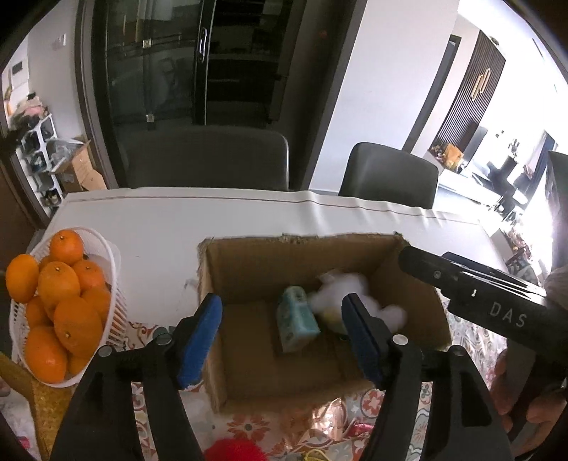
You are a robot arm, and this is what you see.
<question>Depth of the spot at (326, 156) minus depth of the spot at (418, 306)? Give it in m. Round it. Just the number.</question>
<answer>1.12</answer>
<question>From this vantage point, how far off is the spot at (191, 258)? Give it in m. Round it. Just the number.</question>
<answer>0.34</answer>
<question>Which is the closer of the two, the spot at (315, 335) or the spot at (211, 328)?</question>
<answer>spot at (211, 328)</answer>
<question>Give me the depth of the spot at (184, 172). Give it in m. Round it. Just the number.</question>
<answer>0.43</answer>
<question>What's the camera's distance to the spot at (313, 285)? Give it in m. Round it. Just the number.</question>
<answer>0.29</answer>
